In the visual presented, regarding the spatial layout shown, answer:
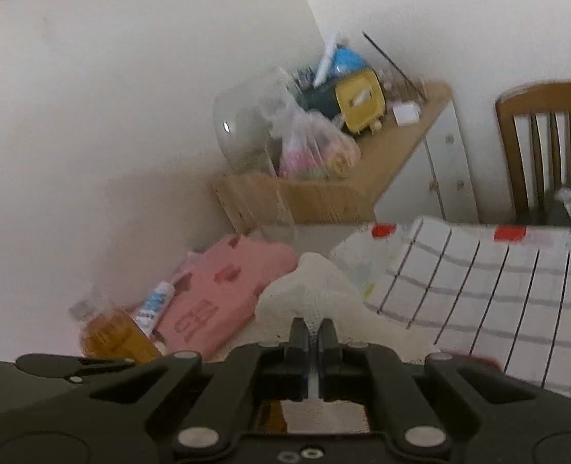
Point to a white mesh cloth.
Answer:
[317, 293]

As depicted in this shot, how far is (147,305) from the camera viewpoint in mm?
617

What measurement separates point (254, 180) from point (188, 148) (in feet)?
0.629

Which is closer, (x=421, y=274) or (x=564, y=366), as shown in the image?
(x=564, y=366)

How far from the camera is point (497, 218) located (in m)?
1.097

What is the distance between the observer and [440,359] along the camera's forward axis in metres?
0.084

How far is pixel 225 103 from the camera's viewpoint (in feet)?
2.379

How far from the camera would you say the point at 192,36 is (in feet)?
2.519

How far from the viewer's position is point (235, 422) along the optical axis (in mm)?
63

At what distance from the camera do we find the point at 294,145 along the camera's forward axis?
0.698 meters

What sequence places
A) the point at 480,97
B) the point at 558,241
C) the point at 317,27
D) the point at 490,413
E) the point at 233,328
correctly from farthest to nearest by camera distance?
1. the point at 317,27
2. the point at 480,97
3. the point at 233,328
4. the point at 558,241
5. the point at 490,413

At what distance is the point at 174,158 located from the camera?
0.752 meters

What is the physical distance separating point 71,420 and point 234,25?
3.177ft

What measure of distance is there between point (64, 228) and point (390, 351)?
2.126ft

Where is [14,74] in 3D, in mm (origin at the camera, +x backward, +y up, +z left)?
(-499, 268, 470)

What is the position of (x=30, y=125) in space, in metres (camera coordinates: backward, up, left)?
(-0.535, 0.181, 0.440)

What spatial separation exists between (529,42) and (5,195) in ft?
3.887

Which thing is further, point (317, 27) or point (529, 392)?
point (317, 27)
